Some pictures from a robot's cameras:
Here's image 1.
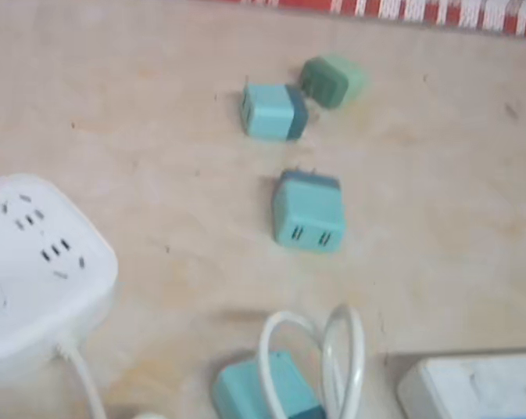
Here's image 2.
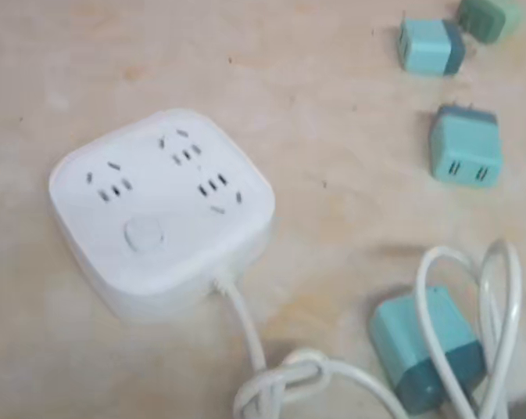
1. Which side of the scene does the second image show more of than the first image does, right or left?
left
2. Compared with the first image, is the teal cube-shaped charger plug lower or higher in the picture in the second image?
higher
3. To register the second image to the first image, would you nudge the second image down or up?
down
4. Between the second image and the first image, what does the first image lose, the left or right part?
left
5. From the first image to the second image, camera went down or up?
down
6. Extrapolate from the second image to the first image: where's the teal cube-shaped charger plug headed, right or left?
left
